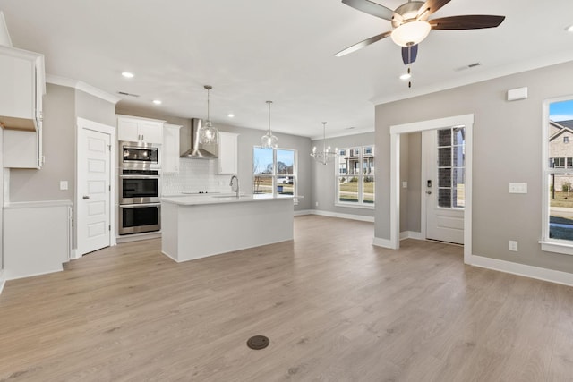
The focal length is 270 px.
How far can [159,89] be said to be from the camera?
465 centimetres

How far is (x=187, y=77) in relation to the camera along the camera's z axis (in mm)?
4078

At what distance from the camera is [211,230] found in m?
4.50

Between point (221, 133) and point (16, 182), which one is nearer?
point (16, 182)

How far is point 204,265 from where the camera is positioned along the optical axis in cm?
400

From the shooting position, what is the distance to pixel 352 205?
8711mm

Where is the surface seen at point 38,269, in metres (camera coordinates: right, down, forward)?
(-3.22, 1.03, 3.56)

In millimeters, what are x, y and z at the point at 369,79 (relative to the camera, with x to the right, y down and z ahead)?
(1264, -1709, 4176)

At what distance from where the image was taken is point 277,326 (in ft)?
7.63

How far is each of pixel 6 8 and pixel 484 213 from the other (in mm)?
5892

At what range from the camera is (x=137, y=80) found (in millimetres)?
4238

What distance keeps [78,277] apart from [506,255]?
223 inches

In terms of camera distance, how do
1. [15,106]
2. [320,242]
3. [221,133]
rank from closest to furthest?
[15,106]
[320,242]
[221,133]

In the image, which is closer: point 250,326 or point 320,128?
point 250,326

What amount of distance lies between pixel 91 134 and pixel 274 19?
391 centimetres

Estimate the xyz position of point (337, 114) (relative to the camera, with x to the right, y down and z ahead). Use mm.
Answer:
(1210, -1809, 6426)

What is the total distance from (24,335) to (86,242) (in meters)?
2.71

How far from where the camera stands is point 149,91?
15.6 ft

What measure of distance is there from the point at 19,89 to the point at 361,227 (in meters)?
6.69

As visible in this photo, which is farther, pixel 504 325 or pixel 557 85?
pixel 557 85

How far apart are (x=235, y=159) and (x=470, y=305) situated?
6102mm

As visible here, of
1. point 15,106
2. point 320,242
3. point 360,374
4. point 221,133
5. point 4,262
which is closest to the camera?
point 360,374

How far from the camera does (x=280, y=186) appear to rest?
9.26 metres
